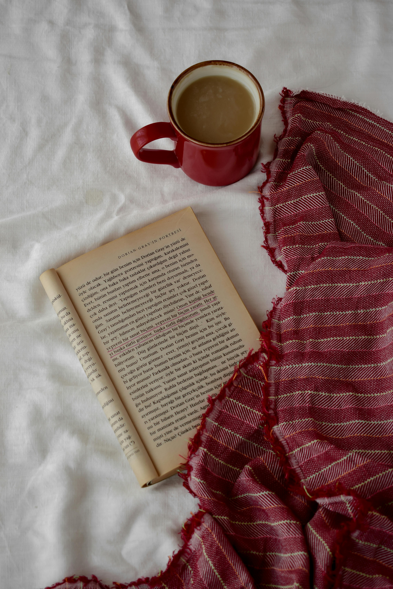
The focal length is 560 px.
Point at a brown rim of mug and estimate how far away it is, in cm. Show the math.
Location: (215, 63)
Edges: (167, 104), (263, 102)
Size in pixels = sqrt((263 - 167)^2 + (104 - 102)^2) = 96 px
Actual size: about 7.8 cm
Depth = focal length * actual size / size in pixels = 560 * 7.8 / 96 = 45.5 cm
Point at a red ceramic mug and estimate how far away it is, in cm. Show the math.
Location: (201, 152)
Edges: (170, 165), (258, 82)
Size in pixels = sqrt((258 - 170)^2 + (165 - 82)^2) = 121 px
Actual size: about 10.0 cm
Depth = focal length * actual size / size in pixels = 560 * 10.0 / 121 = 46.3 cm
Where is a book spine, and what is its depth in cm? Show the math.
Location: (99, 380)
Edges: (46, 270), (149, 482)
Size in pixels = sqrt((149 - 46)^2 + (482 - 270)^2) = 236 px
Actual size: about 19.2 cm
Depth = focal length * actual size / size in pixels = 560 * 19.2 / 236 = 45.6 cm
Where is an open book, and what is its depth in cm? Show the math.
Location: (153, 334)
Edges: (146, 228), (162, 478)
Size in pixels = sqrt((162 - 146)^2 + (478 - 228)^2) = 251 px
Actual size: about 21.0 cm
Depth = focal length * actual size / size in pixels = 560 * 21.0 / 251 = 46.9 cm
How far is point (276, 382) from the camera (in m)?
0.444
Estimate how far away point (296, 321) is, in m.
0.455
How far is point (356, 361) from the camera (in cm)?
44.5
